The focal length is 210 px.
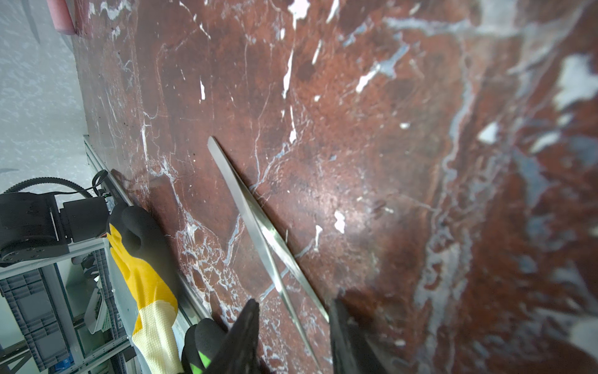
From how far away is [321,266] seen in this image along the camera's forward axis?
0.10 meters

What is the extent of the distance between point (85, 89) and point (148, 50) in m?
0.36

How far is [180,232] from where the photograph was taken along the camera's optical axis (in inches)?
8.20

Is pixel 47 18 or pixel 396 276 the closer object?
pixel 396 276

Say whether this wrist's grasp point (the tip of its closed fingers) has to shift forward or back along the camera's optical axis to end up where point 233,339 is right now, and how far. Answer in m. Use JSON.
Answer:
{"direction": "back", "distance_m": 0.024}

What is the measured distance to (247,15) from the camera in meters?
0.10

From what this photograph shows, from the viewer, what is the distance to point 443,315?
68 millimetres

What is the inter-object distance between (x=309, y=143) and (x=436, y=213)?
0.05 metres

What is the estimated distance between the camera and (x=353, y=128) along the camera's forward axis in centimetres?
7.7

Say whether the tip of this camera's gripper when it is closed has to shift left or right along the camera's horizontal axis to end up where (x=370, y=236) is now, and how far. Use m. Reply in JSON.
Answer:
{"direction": "right", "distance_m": 0.031}

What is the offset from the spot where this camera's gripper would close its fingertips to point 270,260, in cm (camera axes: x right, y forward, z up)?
(-1.1, 2.8, 1.1)

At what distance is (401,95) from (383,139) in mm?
13

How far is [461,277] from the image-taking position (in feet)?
0.21

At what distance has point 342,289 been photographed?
0.09 meters

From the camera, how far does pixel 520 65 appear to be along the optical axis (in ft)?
0.16

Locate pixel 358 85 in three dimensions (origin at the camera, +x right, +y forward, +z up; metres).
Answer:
(0.023, 0.073, 0.033)

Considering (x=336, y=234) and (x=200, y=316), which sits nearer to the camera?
(x=336, y=234)

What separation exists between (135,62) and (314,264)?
0.25m

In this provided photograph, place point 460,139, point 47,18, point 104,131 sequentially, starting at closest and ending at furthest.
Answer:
point 460,139 → point 104,131 → point 47,18

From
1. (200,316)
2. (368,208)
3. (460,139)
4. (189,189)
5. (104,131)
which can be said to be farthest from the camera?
(104,131)

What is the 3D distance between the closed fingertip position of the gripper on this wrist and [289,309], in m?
0.03

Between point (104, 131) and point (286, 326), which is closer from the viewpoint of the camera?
point (286, 326)

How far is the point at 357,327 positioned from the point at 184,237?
0.18 meters

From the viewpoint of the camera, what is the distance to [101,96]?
0.34 meters

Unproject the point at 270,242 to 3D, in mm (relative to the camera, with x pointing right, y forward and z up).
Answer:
(-11, 117, -28)

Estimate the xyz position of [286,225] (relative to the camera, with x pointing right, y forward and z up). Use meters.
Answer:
(-0.003, 0.108, -0.018)

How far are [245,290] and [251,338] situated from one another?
0.241 feet
